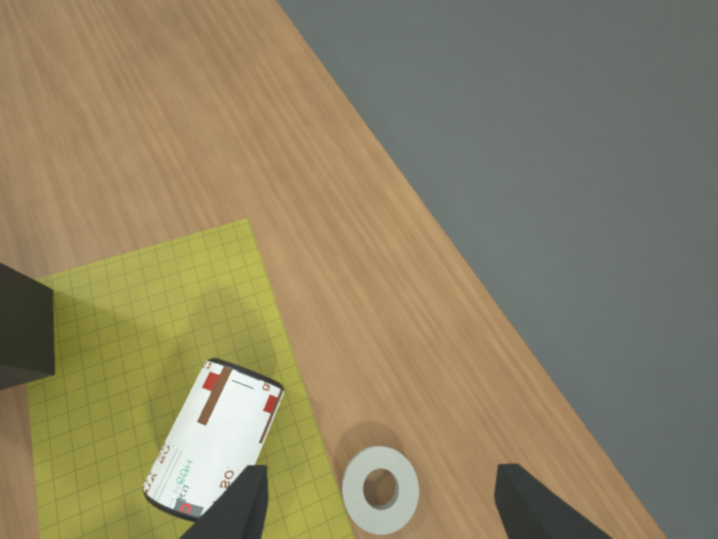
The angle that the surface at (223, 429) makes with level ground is 15 deg.
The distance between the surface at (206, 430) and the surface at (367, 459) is 14.2 cm.
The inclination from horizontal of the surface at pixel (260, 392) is 39 deg.
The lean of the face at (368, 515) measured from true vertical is 90 deg.
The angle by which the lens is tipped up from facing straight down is 23 deg.
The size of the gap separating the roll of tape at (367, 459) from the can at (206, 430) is 7.7 cm.
